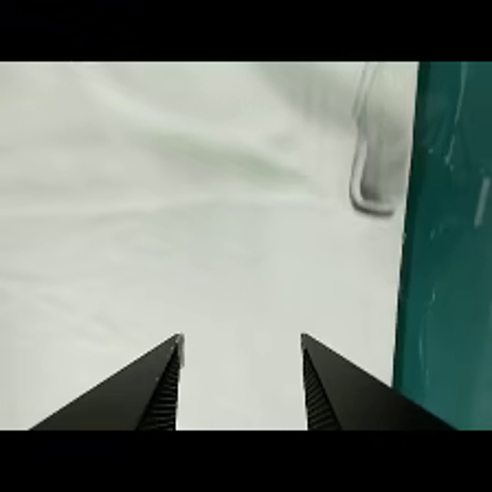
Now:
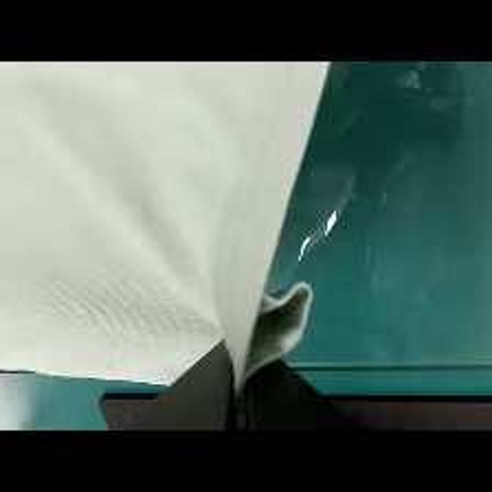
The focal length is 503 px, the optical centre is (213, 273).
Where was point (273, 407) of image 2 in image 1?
on the gripper
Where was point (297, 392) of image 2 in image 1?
on the gripper
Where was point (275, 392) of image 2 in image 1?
on the gripper
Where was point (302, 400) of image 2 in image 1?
on the gripper
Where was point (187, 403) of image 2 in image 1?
on the gripper
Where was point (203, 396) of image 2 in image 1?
on the gripper
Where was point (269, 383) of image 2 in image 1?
on the gripper
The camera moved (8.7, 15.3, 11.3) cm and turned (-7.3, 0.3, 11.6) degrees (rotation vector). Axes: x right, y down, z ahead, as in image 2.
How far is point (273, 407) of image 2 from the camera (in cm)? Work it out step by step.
In image 1: it moves with the camera, so can't triangulate
Depth by eye: about 11.2 cm
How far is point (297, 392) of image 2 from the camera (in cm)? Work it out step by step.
In image 1: it moves with the camera, so can't triangulate
Depth by eye: about 12.1 cm
